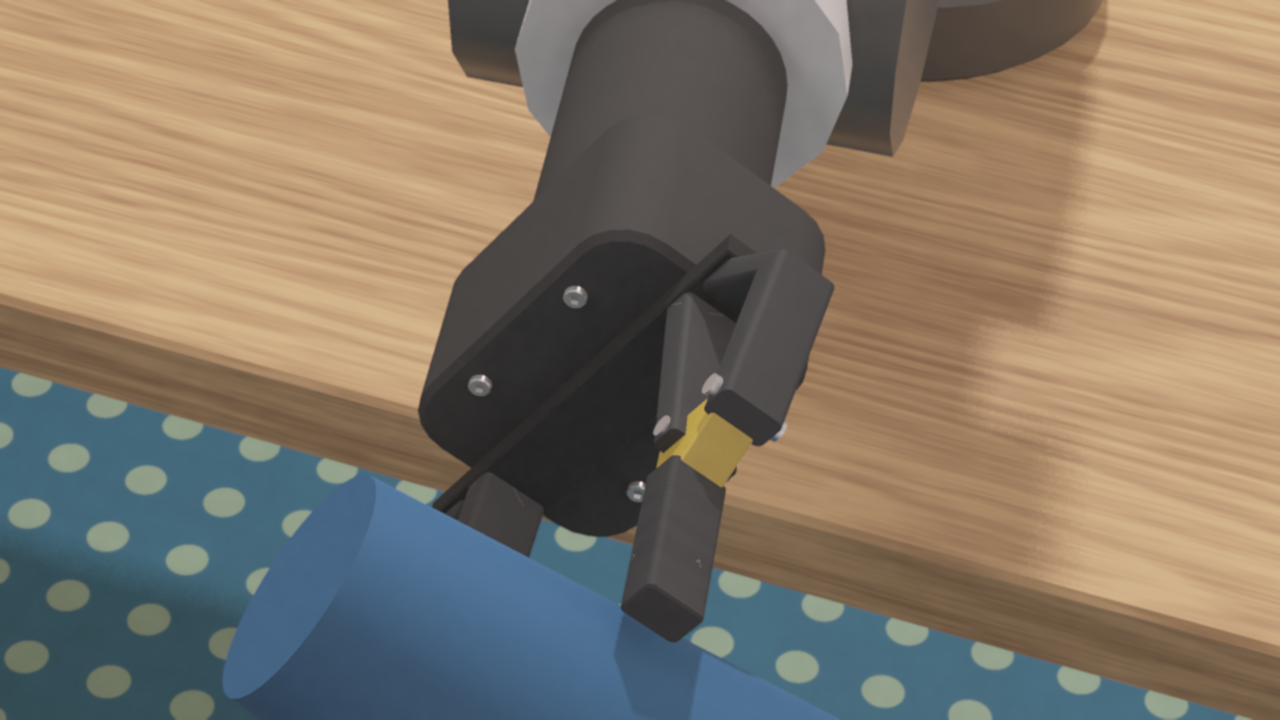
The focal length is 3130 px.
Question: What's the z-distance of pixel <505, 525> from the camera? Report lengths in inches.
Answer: 26.4

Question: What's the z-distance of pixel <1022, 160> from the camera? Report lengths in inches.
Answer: 36.9

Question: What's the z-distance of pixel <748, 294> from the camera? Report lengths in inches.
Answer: 23.9

